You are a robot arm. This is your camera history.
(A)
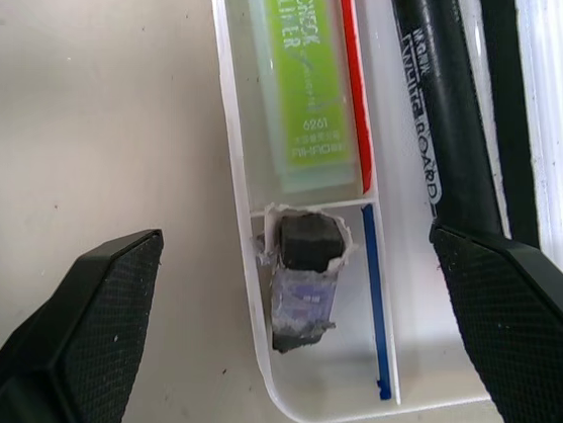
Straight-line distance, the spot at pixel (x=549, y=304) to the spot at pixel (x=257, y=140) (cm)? 8.3 centimetres
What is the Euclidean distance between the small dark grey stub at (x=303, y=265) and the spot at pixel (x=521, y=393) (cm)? 5.1 centimetres
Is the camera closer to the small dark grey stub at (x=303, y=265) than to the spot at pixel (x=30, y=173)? Yep
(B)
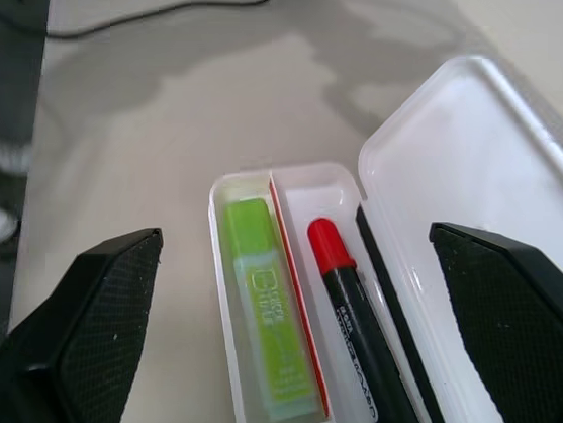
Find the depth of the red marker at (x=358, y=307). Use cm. 19.7 centimetres
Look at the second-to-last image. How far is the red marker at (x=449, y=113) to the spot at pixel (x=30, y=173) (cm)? 12.9 centimetres
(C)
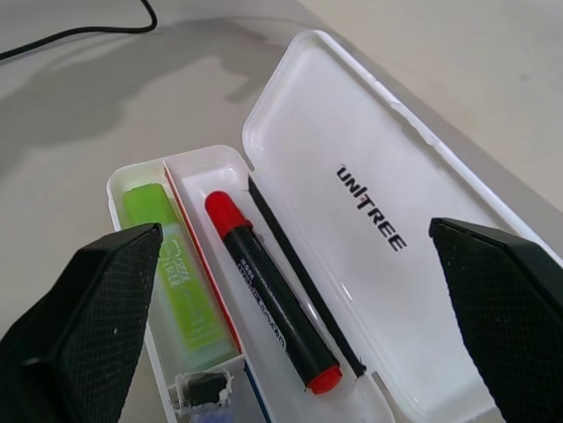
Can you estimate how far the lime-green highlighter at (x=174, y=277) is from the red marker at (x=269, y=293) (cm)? 4.9 centimetres
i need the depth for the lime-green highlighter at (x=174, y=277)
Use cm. 20.3 centimetres
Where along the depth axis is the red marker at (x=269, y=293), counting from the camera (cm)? 20.3 centimetres
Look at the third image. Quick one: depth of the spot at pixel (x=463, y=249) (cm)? 9.0 centimetres
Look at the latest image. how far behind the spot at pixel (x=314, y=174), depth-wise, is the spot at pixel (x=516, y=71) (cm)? 19.8 centimetres
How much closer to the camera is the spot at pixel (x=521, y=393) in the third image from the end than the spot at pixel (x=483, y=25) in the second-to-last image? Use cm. 30.0 centimetres
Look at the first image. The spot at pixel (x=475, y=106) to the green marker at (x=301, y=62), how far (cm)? 5.2 centimetres
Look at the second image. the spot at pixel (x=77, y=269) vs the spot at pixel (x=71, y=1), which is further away The spot at pixel (x=71, y=1)
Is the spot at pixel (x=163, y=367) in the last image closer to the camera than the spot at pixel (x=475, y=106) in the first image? Nope
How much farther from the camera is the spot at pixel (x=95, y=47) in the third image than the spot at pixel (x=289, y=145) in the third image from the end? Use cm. 22.8 centimetres
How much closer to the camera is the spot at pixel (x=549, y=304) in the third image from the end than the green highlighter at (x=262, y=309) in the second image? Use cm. 13.0 centimetres
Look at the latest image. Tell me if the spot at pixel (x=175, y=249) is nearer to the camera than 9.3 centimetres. Nope
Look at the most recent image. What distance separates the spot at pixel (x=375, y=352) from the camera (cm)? 19.3 centimetres
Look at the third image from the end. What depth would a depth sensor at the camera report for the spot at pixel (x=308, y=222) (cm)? 10.6 centimetres
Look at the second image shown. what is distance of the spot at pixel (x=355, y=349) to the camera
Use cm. 19.0 centimetres
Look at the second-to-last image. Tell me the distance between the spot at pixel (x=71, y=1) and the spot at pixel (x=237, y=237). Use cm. 26.3 centimetres
